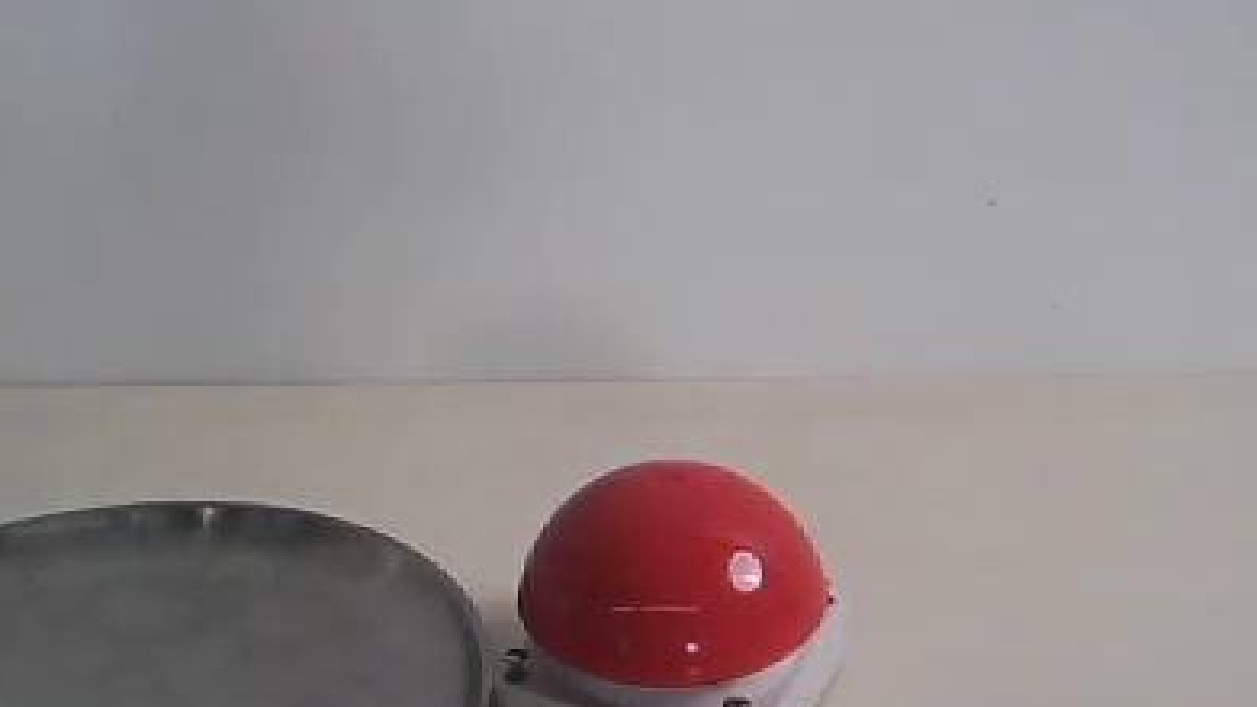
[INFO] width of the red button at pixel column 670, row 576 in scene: 3 inches
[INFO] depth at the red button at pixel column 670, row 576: 18 inches
